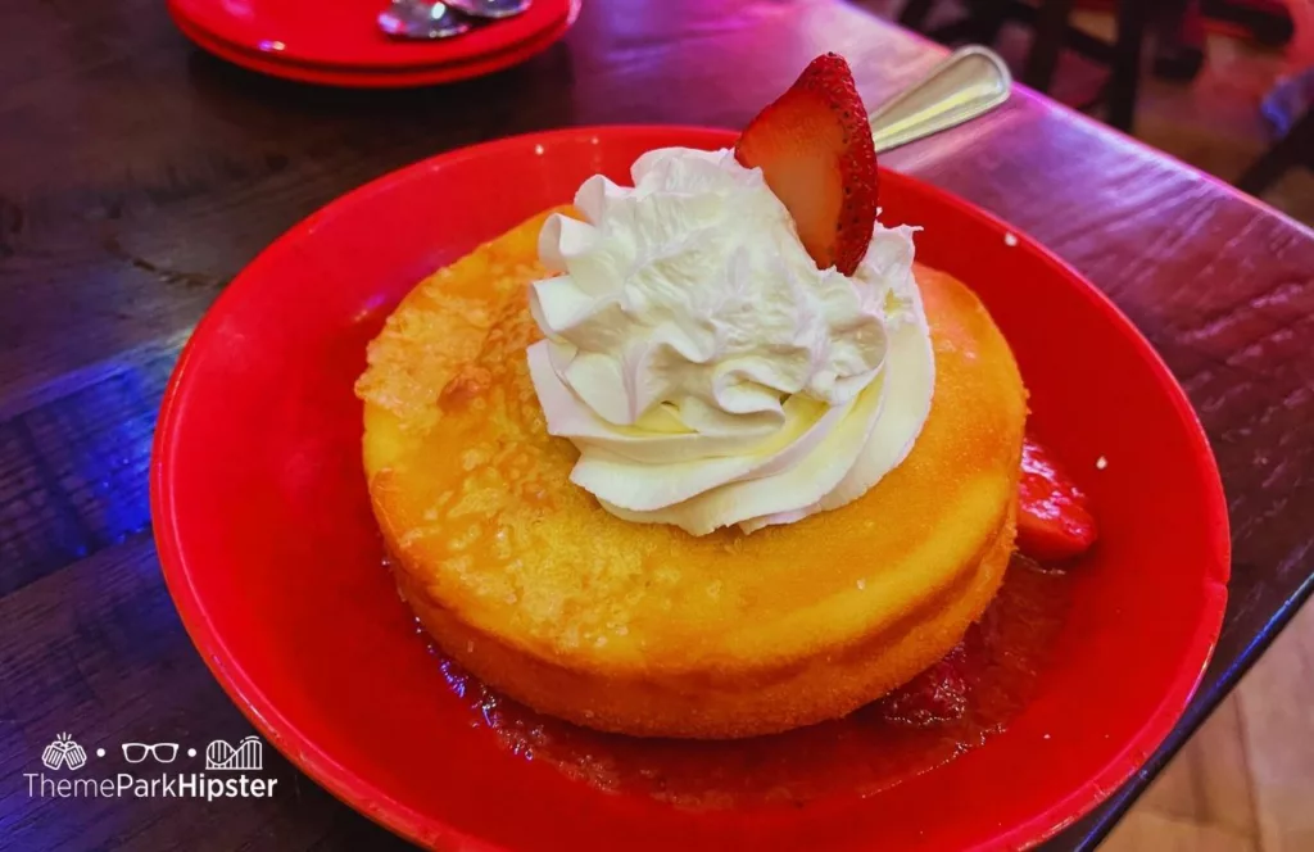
The direct distance between the sliced strawberry located at (x=819, y=162) and the metal spoon located at (x=942, y=98) works out to 13.0 cm.
Between the metal spoon located at (x=942, y=98) and the sliced strawberry located at (x=819, y=162), the one that lies farther from the camera is the metal spoon.
The nearer to the camera, of pixel (x=86, y=358) and the whipped cream swirl, is the whipped cream swirl.
Seen from the camera, the golden brown cake crust lies at a depth of 27.1 cm.
The depth of pixel (x=497, y=467) is 28.7 cm.
Relative to the camera, pixel (x=1, y=17) sits at a depth of 47.3 cm.
The picture puts pixel (x=1190, y=294) at a depth of 38.0 cm.
The distance separating the whipped cream swirl located at (x=721, y=350) and the golden brown cake crust located at (x=662, y=580) is roughly 4.4 cm.
